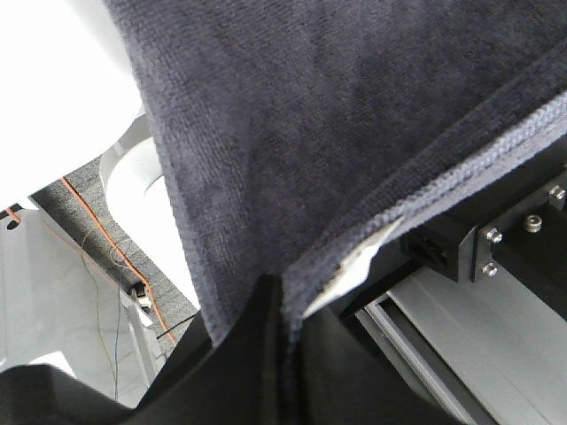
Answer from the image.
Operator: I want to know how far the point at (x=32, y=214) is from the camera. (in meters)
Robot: Approx. 0.962 m.
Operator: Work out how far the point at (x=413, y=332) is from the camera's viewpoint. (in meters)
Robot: Approx. 0.381 m.
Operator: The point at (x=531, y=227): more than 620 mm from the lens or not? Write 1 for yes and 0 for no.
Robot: 0
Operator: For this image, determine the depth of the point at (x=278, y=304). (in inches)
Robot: Approx. 3.9 in.
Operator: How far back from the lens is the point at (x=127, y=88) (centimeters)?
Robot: Approx. 15.2 cm.
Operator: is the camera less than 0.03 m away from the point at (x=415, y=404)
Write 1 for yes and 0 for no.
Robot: 0
